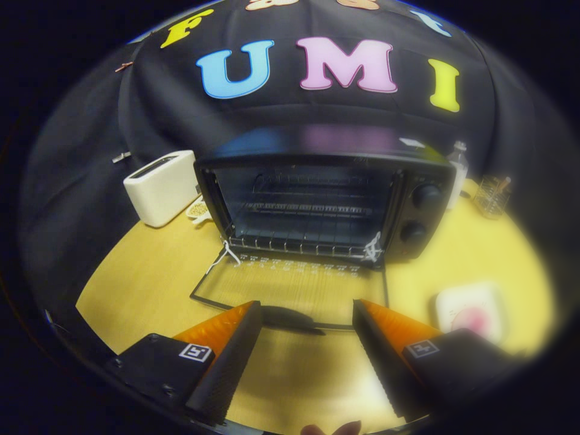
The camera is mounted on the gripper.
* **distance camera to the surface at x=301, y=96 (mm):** 543
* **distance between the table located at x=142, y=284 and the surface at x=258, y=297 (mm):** 255
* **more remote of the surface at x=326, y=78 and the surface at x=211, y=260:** surface at x=326, y=78
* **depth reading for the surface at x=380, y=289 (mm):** 260
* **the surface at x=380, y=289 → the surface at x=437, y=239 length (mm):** 189
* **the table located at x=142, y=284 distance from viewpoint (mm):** 295
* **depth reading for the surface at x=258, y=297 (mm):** 275
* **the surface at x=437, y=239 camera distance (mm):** 319
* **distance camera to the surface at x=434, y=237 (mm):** 325
